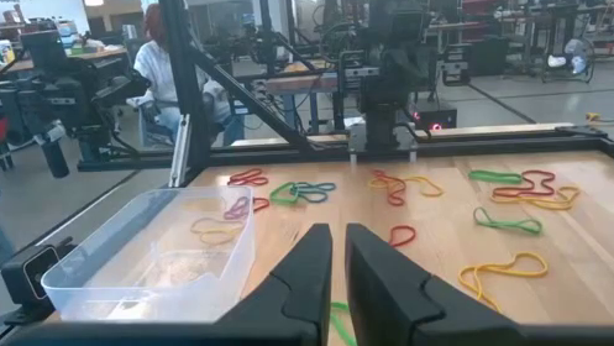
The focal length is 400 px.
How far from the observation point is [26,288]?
38.4 centimetres

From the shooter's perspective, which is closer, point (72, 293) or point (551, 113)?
point (72, 293)

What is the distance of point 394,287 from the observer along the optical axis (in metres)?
0.072

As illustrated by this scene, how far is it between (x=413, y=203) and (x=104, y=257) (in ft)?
1.355

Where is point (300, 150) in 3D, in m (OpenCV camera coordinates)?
(-0.012, -0.044, 0.779)

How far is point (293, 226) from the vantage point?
1.737ft

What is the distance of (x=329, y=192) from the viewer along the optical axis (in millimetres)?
631

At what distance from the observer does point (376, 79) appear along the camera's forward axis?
0.575 m

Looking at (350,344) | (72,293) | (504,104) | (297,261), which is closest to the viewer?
(297,261)

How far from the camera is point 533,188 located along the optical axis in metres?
0.580

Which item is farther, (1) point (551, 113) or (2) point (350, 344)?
(1) point (551, 113)

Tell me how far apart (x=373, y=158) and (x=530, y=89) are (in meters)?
3.859

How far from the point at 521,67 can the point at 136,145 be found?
14.456ft

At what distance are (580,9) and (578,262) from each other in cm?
478.9

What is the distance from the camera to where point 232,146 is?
0.850m

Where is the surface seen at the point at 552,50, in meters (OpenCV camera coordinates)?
(2.549, -1.273, 4.236)

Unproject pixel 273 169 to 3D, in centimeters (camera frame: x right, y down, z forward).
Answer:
(-6.3, -0.5, 75.2)

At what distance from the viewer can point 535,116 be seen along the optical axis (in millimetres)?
3115

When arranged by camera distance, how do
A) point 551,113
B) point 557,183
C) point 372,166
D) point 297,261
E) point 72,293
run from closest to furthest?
1. point 297,261
2. point 72,293
3. point 557,183
4. point 372,166
5. point 551,113

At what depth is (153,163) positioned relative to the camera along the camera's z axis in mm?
830

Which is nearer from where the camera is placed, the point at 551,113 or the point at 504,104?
the point at 551,113

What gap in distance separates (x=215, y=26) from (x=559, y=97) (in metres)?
3.053

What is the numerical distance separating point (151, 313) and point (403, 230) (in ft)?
1.016
